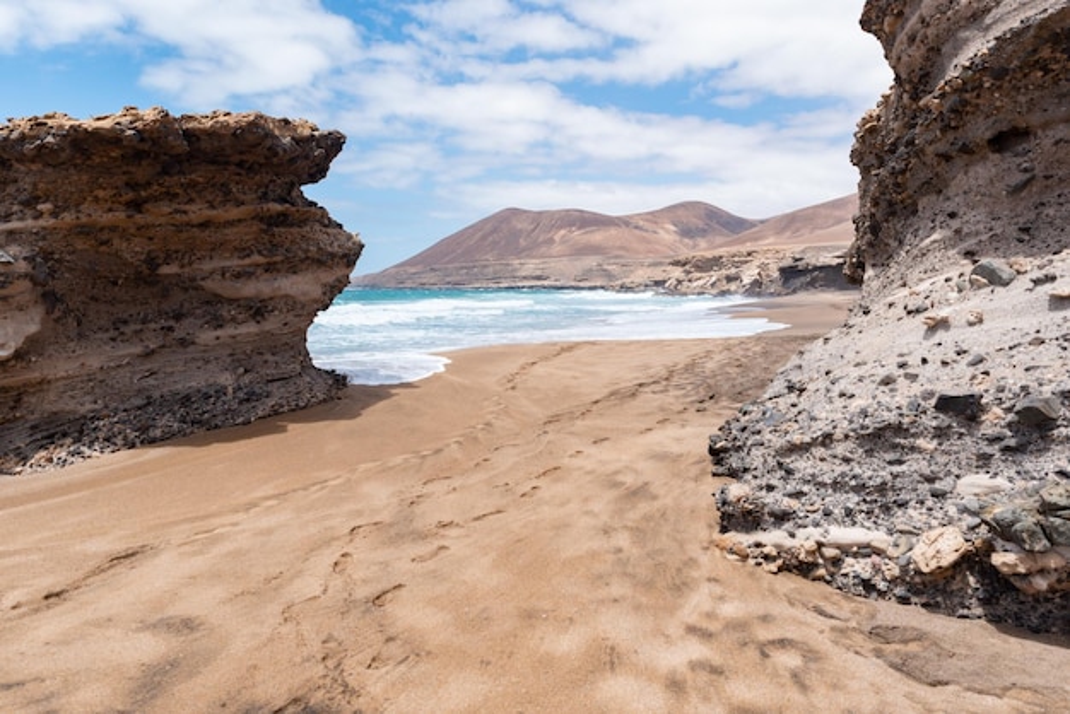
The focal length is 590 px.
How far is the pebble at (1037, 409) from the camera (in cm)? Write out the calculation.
Endpoints: (1013, 411), (1061, 411)
Actual span ≈ 20.8 cm
Apparent span = 1061 - 1013 = 48 px
Distance = focal length * actual span / apparent span = 590 * 20.8 / 48 = 255.7 cm
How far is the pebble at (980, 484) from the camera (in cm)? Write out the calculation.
Endpoints: (955, 486), (1012, 485)
Actual span ≈ 24.7 cm
Apparent span = sqrt((1012 - 955)^2 + (486 - 485)^2) = 57 px
Distance = focal length * actual span / apparent span = 590 * 24.7 / 57 = 255.7 cm
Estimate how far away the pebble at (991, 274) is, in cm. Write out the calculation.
Endpoints: (976, 262), (1013, 281)
Actual span ≈ 25.0 cm
Apparent span = sqrt((1013 - 976)^2 + (281 - 262)^2) = 42 px
Distance = focal length * actual span / apparent span = 590 * 25.0 / 42 = 351.2 cm
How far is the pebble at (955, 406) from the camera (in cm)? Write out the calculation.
Endpoints: (933, 406), (982, 406)
Actual span ≈ 23.5 cm
Apparent span = 982 - 933 = 49 px
Distance = focal length * actual span / apparent span = 590 * 23.5 / 49 = 283.0 cm
